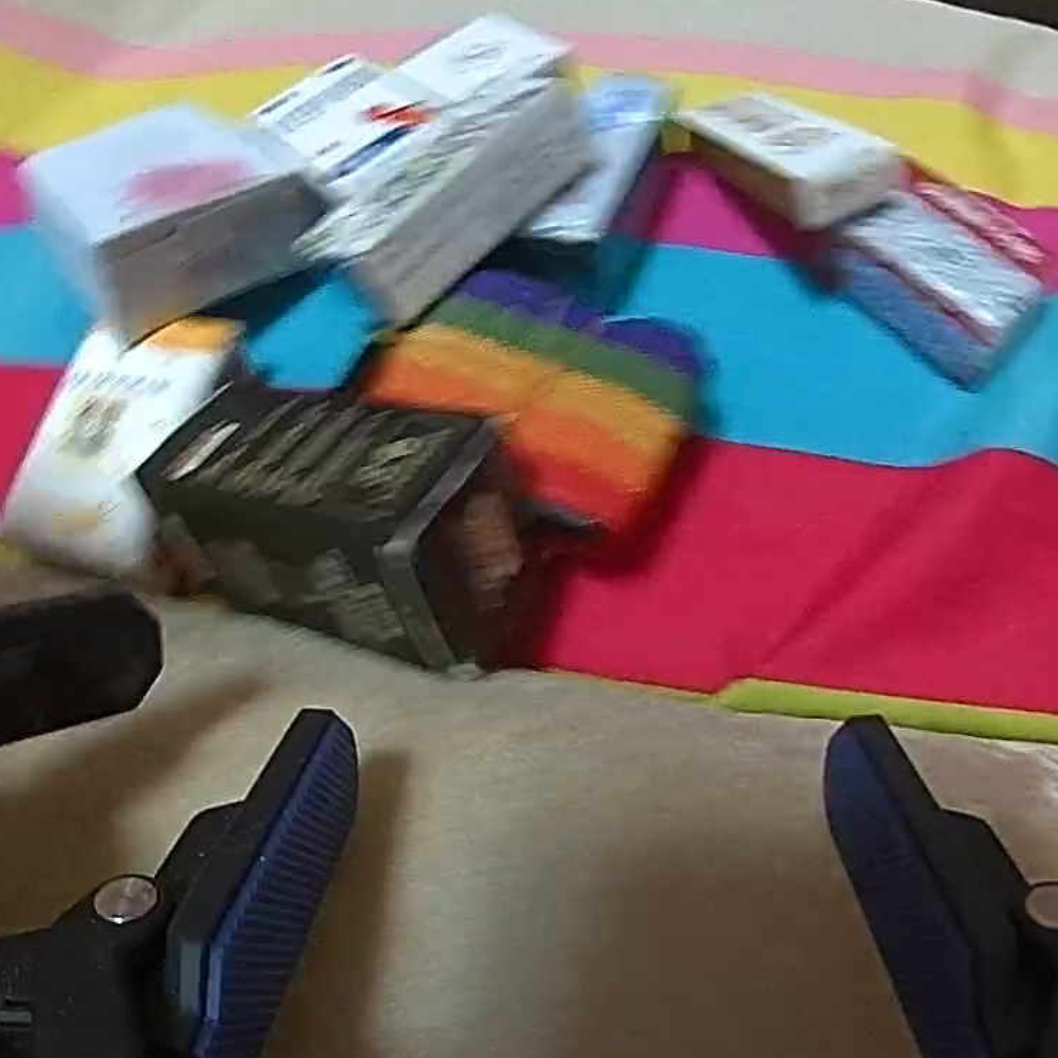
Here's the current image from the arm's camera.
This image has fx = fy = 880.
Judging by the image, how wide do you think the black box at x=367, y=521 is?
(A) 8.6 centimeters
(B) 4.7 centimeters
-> (B) 4.7 centimeters
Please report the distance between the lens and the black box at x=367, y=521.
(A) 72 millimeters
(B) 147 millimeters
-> (B) 147 millimeters
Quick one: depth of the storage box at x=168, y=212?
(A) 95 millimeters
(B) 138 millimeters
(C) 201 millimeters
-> (C) 201 millimeters
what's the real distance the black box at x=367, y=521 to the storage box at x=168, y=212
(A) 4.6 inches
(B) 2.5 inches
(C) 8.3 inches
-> (A) 4.6 inches
